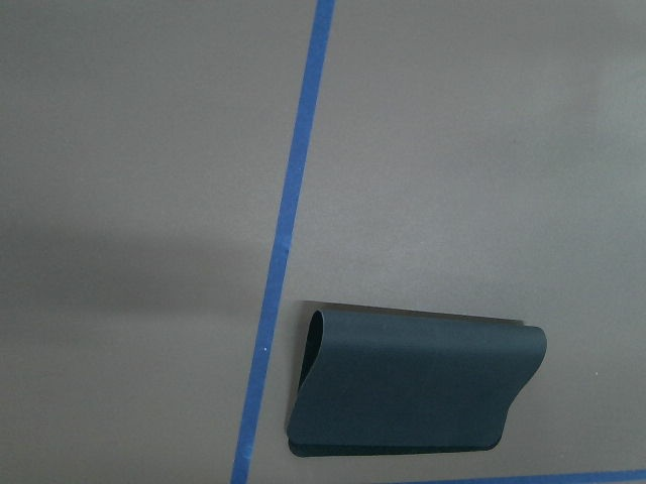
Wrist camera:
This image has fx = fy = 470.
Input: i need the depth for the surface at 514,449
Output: 36.6 centimetres
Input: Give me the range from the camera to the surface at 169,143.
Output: 24.4 centimetres
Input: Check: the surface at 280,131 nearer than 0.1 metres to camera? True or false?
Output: false
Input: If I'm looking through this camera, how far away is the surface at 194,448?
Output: 27.7 centimetres
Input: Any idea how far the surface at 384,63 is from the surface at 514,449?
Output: 30.7 centimetres
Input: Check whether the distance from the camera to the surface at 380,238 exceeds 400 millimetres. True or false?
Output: false
